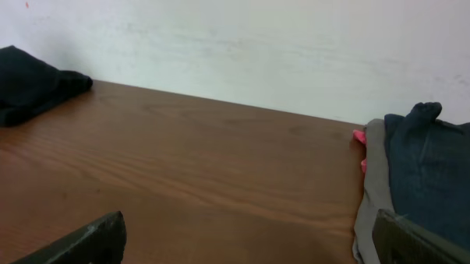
Is the navy garment located at 442,156 right of the gripper or left of it?
Right
is the fabric located at 376,199 on the gripper's right side
Yes
What forward distance along the tool axis separates the fingertips from the navy garment located at 442,156?
272 mm
